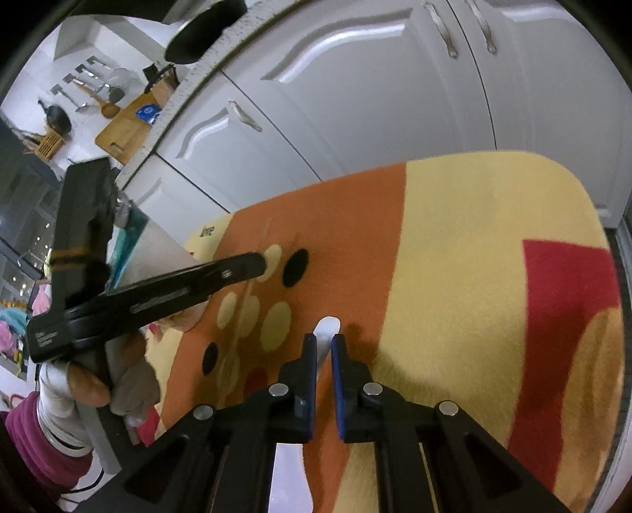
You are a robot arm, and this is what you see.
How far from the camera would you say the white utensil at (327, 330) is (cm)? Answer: 13.3 cm
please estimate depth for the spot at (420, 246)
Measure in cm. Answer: 14.8 cm
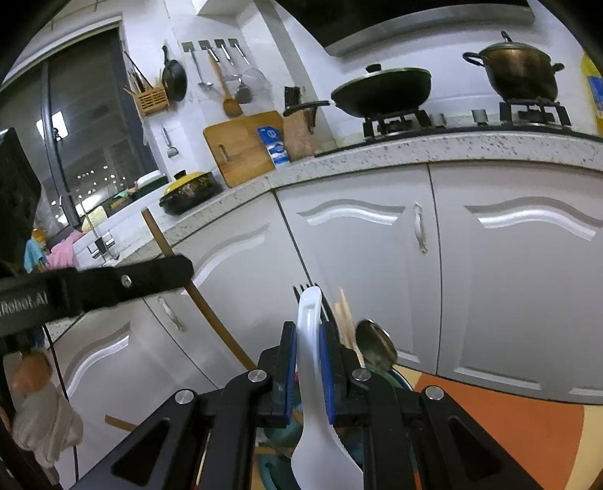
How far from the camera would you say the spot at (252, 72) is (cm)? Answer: 89.0 cm
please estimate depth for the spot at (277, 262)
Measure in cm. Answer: 72.5 cm
